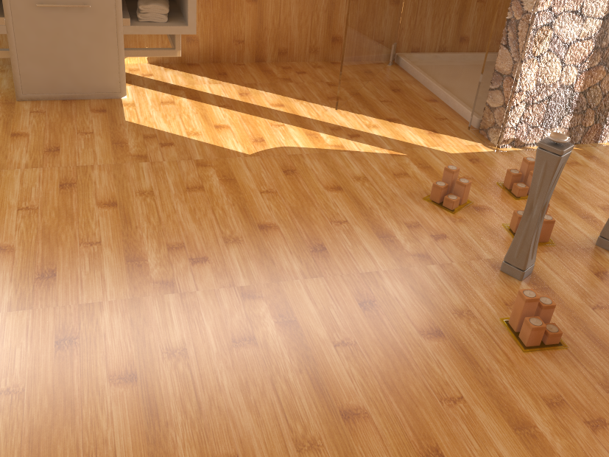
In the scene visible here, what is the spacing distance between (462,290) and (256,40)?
7.06ft

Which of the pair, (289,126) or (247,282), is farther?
(289,126)

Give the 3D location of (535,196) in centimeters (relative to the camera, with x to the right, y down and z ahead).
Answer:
(69, -10, 196)

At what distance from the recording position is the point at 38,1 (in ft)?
8.94

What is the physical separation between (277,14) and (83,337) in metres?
2.41

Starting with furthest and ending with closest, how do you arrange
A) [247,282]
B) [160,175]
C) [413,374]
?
1. [160,175]
2. [247,282]
3. [413,374]

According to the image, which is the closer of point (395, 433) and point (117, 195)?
point (395, 433)

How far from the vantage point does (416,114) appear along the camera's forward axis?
10.5 ft

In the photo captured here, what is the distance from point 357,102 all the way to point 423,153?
61cm

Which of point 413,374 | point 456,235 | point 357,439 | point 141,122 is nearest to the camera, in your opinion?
point 357,439

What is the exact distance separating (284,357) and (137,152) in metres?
1.27

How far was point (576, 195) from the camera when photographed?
103 inches

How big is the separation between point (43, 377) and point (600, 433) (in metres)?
1.34

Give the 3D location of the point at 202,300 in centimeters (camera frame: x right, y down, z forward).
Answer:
(-29, 20, 186)

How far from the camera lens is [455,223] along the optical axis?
235 centimetres

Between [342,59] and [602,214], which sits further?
[342,59]

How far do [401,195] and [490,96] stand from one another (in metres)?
0.78

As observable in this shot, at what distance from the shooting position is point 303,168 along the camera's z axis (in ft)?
8.57

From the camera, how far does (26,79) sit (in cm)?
288

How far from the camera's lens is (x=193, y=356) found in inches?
65.8

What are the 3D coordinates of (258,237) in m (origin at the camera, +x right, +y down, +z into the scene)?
(-0.15, 0.03, 2.16)

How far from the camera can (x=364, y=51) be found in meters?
3.26

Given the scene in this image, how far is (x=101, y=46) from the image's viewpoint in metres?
2.90
